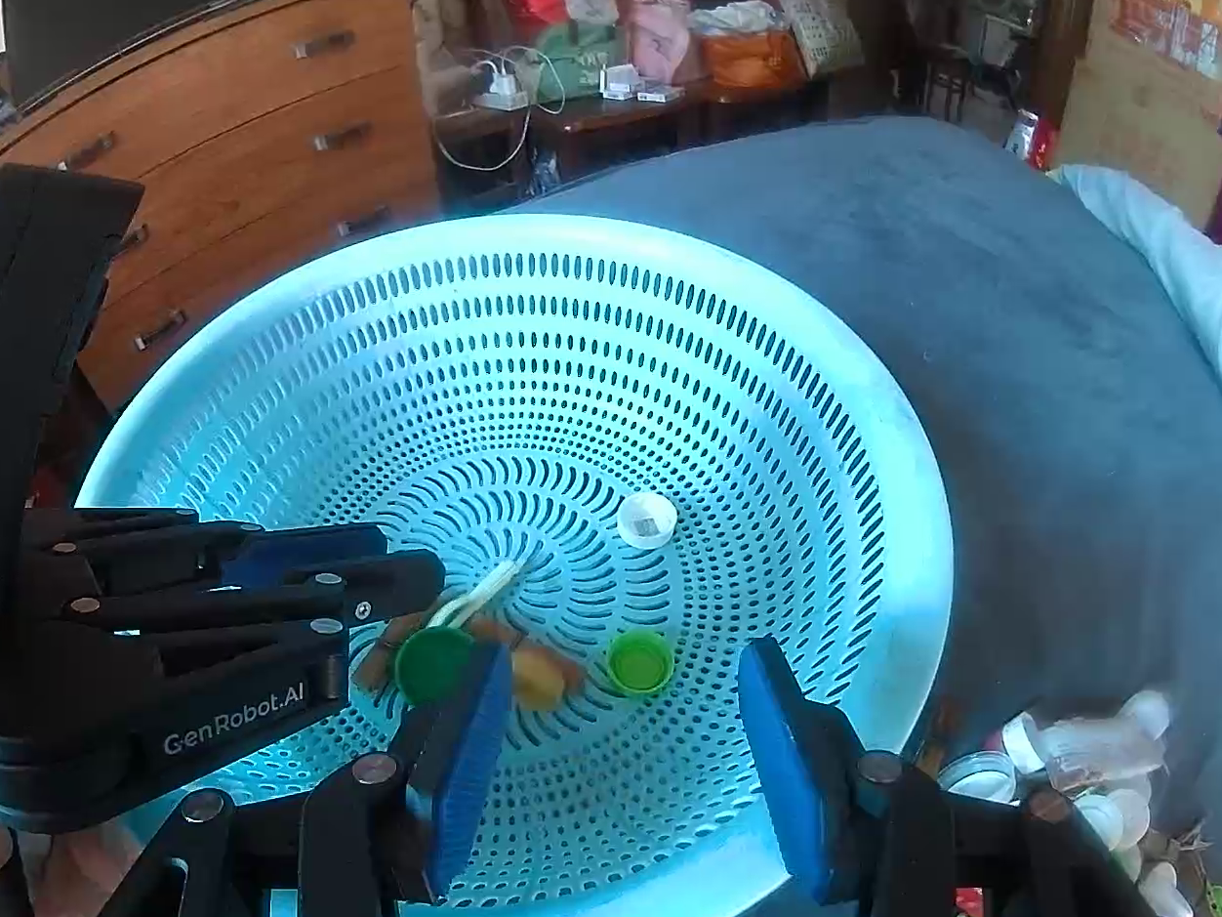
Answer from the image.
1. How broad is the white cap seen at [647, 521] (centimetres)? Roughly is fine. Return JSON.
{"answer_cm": 3}
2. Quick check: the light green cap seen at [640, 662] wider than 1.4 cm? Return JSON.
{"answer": true}
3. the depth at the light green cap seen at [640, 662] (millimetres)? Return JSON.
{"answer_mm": 254}
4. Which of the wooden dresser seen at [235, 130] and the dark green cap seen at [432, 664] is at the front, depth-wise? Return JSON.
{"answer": "dark green cap"}
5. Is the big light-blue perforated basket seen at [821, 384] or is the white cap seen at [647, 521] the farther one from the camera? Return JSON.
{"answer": "white cap"}
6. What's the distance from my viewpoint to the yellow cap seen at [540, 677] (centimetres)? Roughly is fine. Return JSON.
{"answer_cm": 25}
